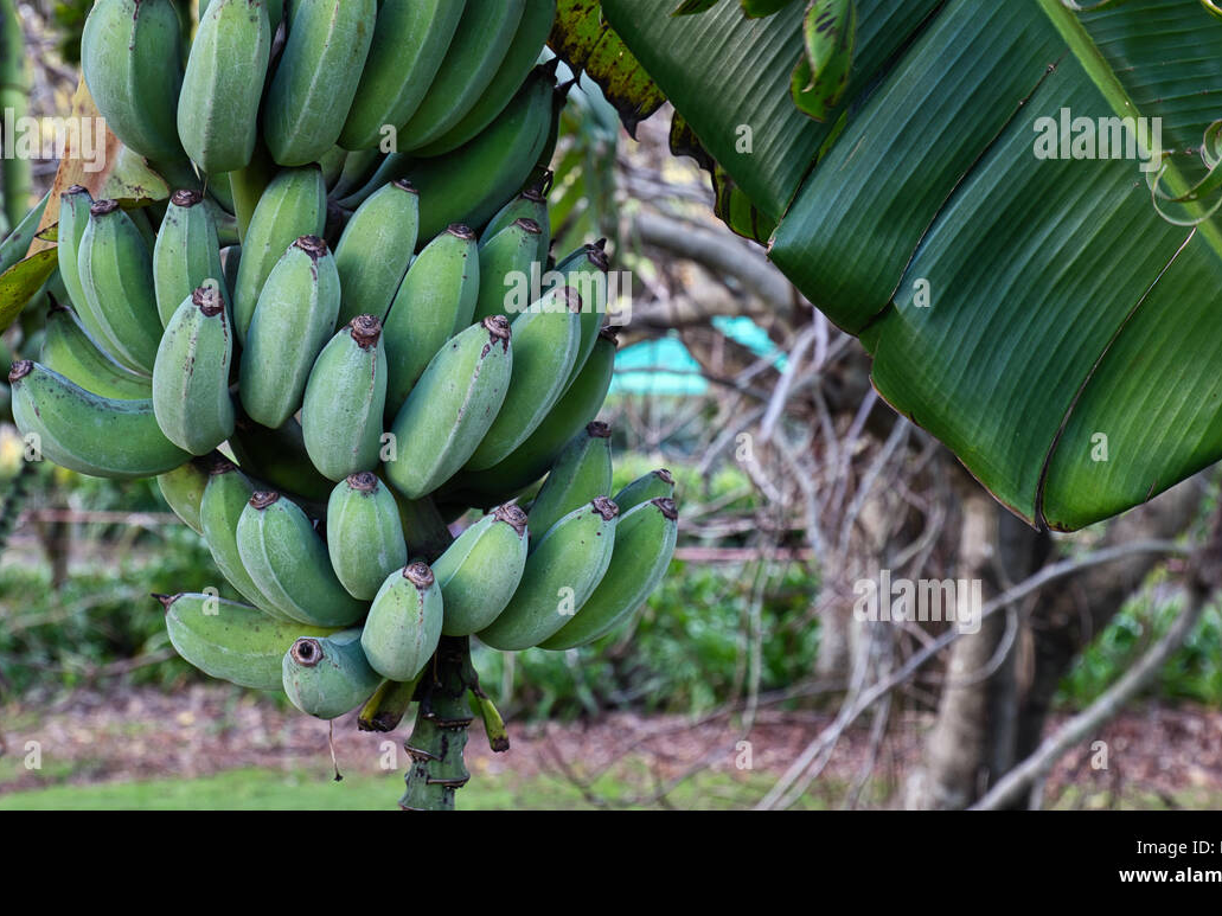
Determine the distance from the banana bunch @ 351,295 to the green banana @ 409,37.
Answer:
about 0.145 m
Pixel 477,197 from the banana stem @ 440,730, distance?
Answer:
about 0.310 m
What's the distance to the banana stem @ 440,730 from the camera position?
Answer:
about 0.851 m
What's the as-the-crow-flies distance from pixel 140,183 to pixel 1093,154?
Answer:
about 0.617 m
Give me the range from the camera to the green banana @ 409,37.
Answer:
about 0.895 m
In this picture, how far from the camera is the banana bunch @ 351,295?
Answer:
about 0.896 m
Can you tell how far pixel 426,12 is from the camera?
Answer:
about 0.893 m
